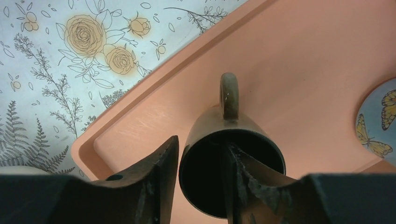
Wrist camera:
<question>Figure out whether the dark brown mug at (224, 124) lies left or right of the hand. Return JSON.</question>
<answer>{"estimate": "right"}</answer>
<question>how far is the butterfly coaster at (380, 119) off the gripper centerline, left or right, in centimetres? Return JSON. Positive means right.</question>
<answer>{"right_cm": 16.0}</answer>
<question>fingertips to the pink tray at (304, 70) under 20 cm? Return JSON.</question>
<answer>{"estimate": true}</answer>
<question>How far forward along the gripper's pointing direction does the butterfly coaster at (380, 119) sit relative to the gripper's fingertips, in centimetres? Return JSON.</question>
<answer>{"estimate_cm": 2.8}</answer>
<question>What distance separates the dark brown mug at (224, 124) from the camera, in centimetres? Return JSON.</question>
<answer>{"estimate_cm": 13.3}</answer>
